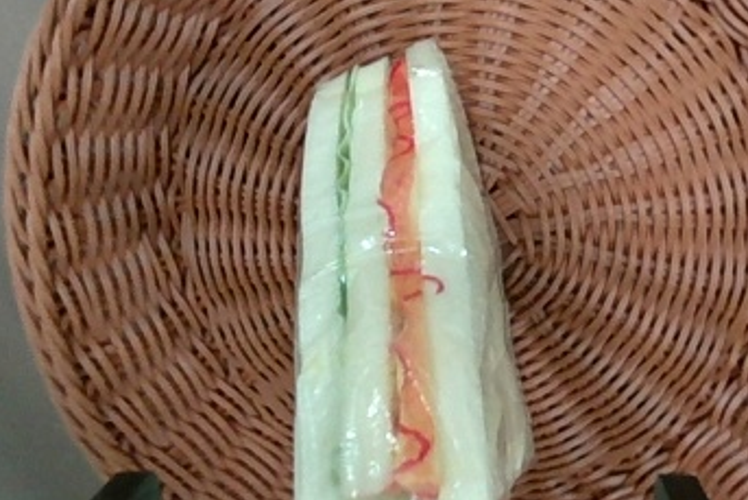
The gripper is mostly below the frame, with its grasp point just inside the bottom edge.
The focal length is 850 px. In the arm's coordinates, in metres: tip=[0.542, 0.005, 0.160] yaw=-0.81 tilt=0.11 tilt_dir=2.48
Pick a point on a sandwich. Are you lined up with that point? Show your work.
Sandwich: pixel (395, 315)
Where the gripper would land: (448, 392)
Error right in the picture ~ -0.015 m
Error up in the picture ~ 0.016 m
Picture right, in the arm's axes = (cos(yaw), sin(yaw)) = (cos(-0.81), sin(-0.81)) = (0.689, -0.724)
Picture up, in the arm's axes = (-sin(yaw), cos(yaw)) = (0.724, 0.689)
Move = error right * picture right + error up * picture up = -0.015 * (0.689, -0.724) + 0.016 * (0.724, 0.689) = (0.001, 0.022) m
Goal = tip + move = (0.542, 0.005) + (0.001, 0.022) = (0.543, 0.027) m
Distance to move = sqrt(0.001**2 + 0.022**2) = 0.022 m
Lined up (within 0.02 m)? 0.022 >= 0.02, so no
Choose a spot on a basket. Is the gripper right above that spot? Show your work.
Basket: pixel (731, 118)
Where the gripper would land: (448, 392)
Error right in the picture ~ 0.084 m
Error up in the picture ~ 0.061 m
Picture right, in the arm's axes = (cos(yaw), sin(yaw)) = (cos(-0.81), sin(-0.81)) = (0.689, -0.724)
Picture up, in the arm's axes = (-sin(yaw), cos(yaw)) = (0.724, 0.689)
Move = error right * picture right + error up * picture up = 0.084 * (0.689, -0.724) + 0.061 * (0.724, 0.689) = (0.102, -0.019) m
Goal = tip + move = (0.542, 0.005) + (0.102, -0.019) = (0.644, -0.014) m
Distance to move = sqrt(0.102**2 + (-0.019)**2) = 0.104 m
Lined up (within 0.02 m)? 0.104 >= 0.02, so no
